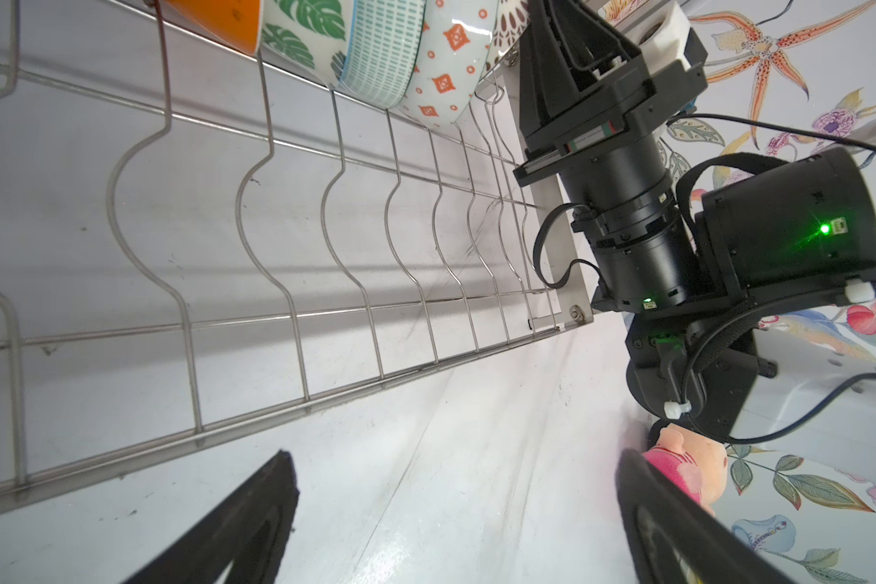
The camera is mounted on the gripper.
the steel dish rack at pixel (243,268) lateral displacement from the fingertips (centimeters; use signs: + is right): -11
